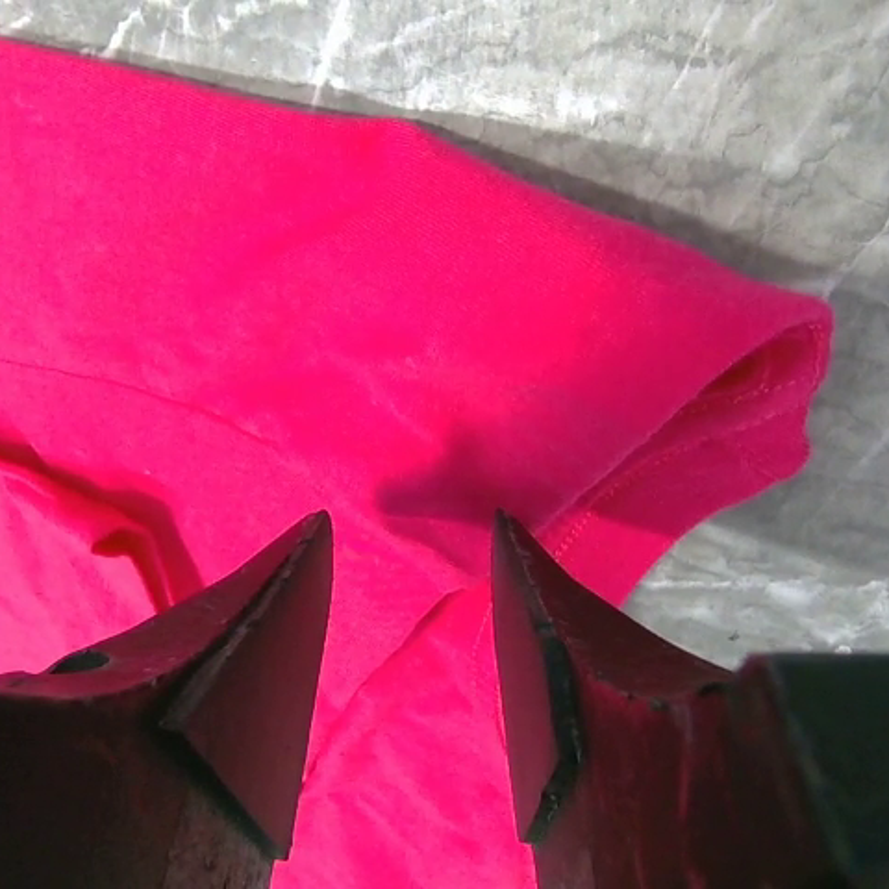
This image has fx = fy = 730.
> Work out how far the gripper fingertips are from the red t-shirt located at 150,319. (in m)
0.09 meters
